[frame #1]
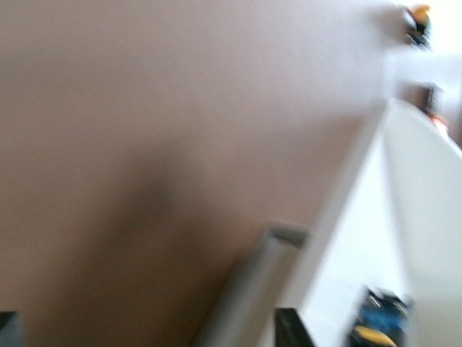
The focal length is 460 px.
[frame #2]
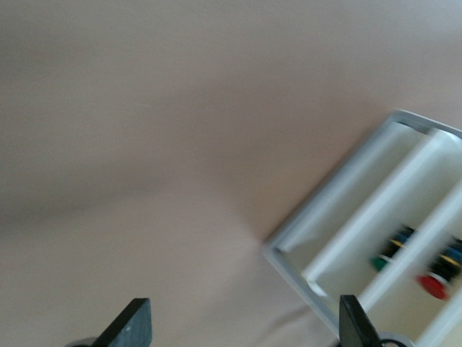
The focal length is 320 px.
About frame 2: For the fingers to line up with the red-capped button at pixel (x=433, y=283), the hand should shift 22.0cm to the right.
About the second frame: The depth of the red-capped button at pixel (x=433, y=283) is 40.2cm.
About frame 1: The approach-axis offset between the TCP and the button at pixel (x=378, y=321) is 14.8cm.
